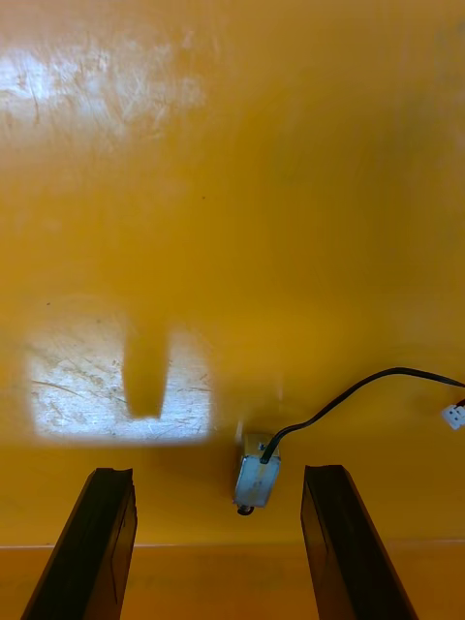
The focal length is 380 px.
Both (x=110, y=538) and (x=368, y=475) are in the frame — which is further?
(x=368, y=475)

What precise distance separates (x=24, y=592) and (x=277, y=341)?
0.415 ft

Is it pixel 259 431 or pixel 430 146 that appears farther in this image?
pixel 259 431

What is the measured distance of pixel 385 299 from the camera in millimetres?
97

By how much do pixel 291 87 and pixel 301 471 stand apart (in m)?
0.109

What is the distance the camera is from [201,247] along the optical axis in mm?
91

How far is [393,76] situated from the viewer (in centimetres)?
7.6

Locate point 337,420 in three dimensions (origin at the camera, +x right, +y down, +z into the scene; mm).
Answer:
(34, 36, 113)

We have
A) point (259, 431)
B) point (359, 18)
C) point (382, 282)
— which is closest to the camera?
point (359, 18)

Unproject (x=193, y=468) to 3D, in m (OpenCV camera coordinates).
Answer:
(-0.010, 0.054, 0.122)

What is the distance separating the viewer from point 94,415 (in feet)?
0.371

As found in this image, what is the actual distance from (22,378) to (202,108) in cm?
8.6

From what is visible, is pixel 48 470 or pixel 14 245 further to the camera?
pixel 48 470

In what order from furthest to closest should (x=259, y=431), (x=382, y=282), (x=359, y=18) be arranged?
(x=259, y=431) → (x=382, y=282) → (x=359, y=18)

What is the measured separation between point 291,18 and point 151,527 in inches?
6.05

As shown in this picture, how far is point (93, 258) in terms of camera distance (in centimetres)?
9.2

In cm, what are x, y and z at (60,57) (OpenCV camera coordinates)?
(-3.2, -4.8, 7.4)

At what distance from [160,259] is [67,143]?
0.104ft

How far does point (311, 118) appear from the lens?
79 mm

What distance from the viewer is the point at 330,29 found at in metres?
0.072

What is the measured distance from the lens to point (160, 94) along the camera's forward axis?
3.04 inches

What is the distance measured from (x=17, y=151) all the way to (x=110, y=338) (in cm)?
4.9

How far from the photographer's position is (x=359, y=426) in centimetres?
11.4
